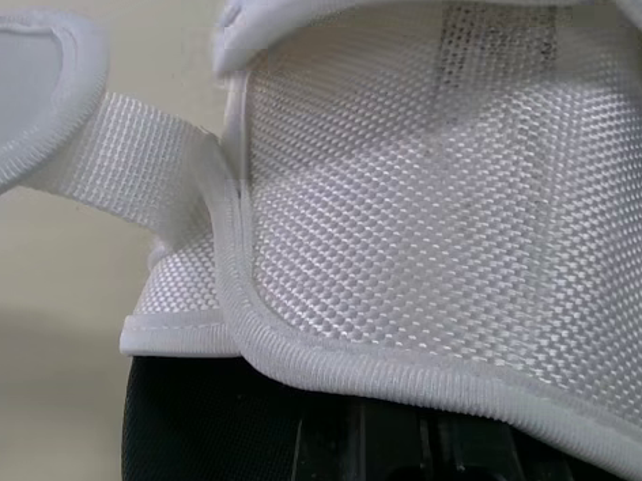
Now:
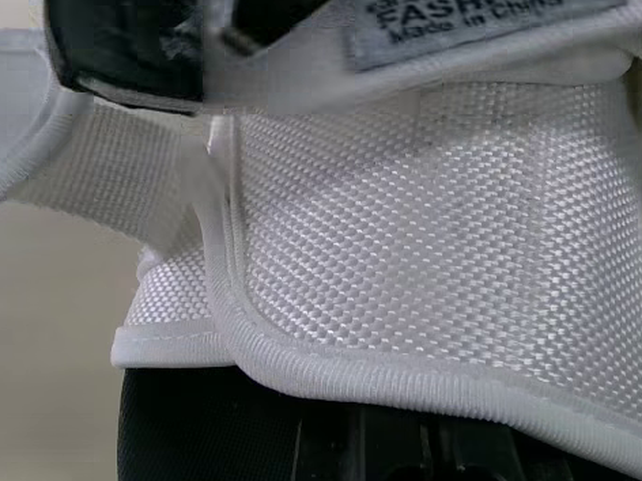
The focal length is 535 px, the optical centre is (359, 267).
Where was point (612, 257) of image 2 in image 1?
[628, 249]
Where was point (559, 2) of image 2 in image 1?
moved
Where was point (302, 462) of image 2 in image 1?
on the gripper
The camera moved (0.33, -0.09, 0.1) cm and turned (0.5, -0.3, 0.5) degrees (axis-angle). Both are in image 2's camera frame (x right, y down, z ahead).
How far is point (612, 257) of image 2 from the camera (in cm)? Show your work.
In image 1: (628, 249)
Lens distortion: small
Without the rotation = (628, 249) rotated by (-0.5, 0.3, -0.5) degrees = (631, 251)
Parallax in x = 631 - 612 = 19 px
Pixels from centre = 631 - 359 = 272 px
Depth = (focal length · move right - pixels from centre · move ahead) / parallax = (535 · 0.33 - 272 · 0.1) / 19 = (176.55 - 27.2) / 19 = 149.35 / 19 = 7.9 cm
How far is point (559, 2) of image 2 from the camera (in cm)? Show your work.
In image 1: it moved, so can't triangulate
Estimated depth ≈ 7.4 cm
